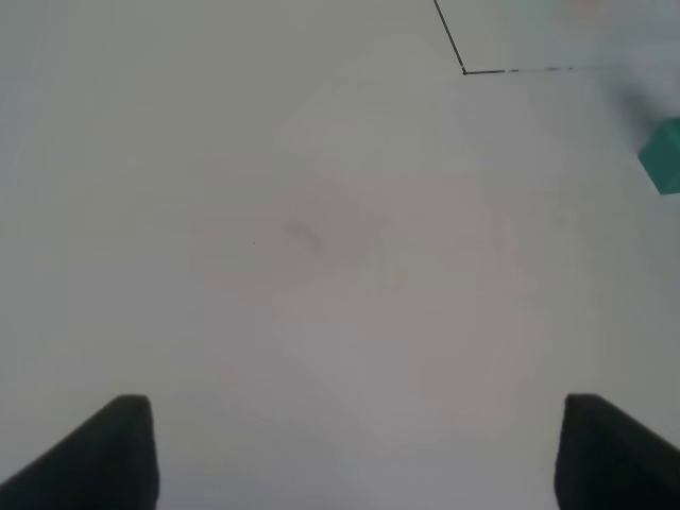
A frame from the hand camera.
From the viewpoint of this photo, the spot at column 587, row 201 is 46 centimeters away.
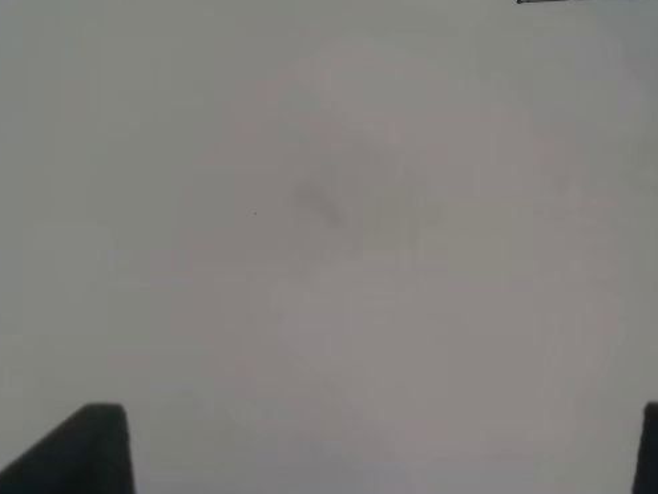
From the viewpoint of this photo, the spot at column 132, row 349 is 37 centimeters away.
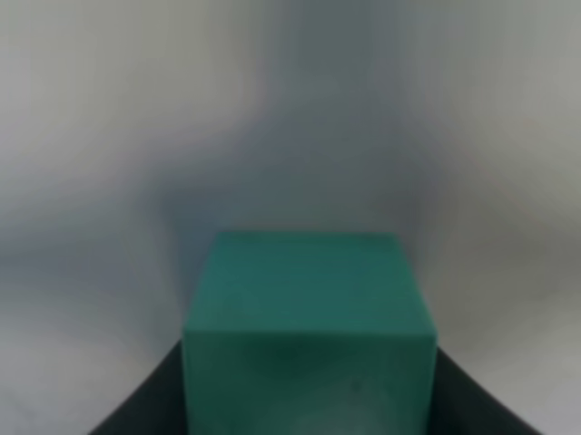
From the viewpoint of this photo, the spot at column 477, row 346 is 15 centimeters away.
